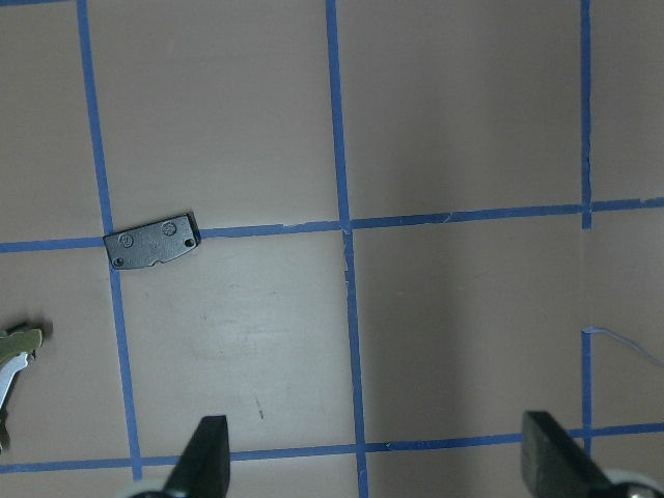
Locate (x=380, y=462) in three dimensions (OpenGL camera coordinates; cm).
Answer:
(4.7, -22.9, -51.4)

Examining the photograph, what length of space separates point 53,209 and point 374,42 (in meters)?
0.360

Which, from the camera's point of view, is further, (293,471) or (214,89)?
(293,471)

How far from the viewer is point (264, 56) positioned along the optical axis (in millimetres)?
466

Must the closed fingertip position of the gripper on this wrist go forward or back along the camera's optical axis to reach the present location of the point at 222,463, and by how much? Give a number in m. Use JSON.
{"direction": "back", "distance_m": 0.022}

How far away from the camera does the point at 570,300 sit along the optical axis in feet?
1.620

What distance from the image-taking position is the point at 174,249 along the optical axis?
479mm

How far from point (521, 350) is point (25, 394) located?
525 millimetres

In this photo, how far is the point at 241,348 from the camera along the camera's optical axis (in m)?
0.500

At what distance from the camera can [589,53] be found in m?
0.465

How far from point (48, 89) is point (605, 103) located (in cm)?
54.8

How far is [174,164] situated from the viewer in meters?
0.478

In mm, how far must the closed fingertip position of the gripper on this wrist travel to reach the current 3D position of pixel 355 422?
371

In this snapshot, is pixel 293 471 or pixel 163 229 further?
pixel 293 471

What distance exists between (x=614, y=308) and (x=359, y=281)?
0.265 metres

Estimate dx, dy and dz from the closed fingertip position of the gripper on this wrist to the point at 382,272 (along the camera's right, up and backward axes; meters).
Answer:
(0.035, 0.034, -0.330)

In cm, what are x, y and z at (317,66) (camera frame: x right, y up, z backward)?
(-1.8, 17.6, -46.7)

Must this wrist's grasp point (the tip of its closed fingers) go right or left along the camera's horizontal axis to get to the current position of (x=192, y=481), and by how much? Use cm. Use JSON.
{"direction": "left", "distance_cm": 4.5}

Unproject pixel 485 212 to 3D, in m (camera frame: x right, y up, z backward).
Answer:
(0.149, 0.036, -0.483)

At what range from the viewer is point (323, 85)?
0.469m

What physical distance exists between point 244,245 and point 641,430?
464 millimetres

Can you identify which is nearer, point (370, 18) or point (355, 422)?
point (370, 18)

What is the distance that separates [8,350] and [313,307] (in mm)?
305

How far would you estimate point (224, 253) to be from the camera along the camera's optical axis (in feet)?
1.603

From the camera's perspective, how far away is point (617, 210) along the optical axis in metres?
0.483
